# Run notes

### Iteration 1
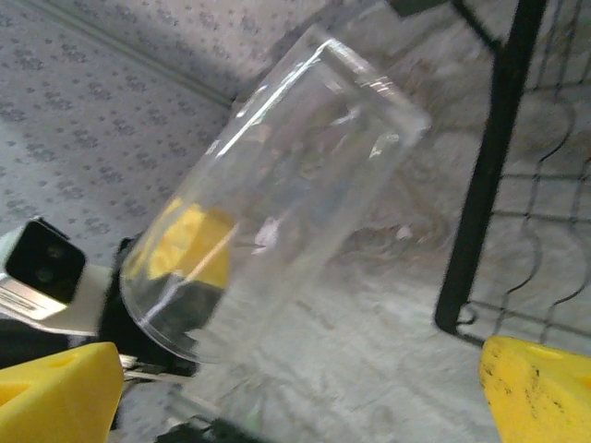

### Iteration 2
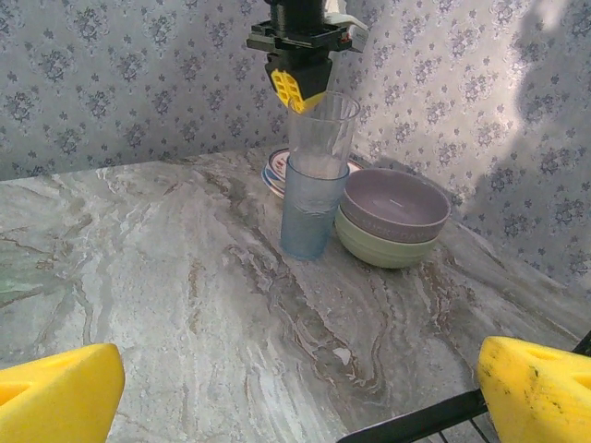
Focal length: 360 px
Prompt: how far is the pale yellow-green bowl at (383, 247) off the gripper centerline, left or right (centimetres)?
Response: 11.6 cm right

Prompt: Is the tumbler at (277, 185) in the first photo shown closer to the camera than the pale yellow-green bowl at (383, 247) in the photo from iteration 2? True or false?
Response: True

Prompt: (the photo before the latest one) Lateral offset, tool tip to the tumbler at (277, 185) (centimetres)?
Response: 0.8 cm left

